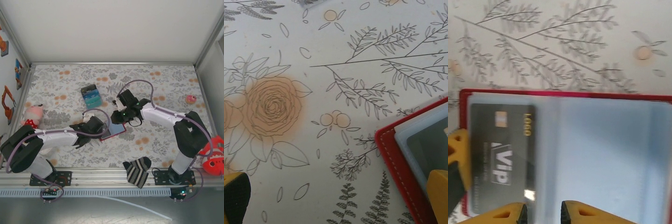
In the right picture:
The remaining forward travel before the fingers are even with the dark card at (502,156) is 0.08 metres.
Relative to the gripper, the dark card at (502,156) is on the left.
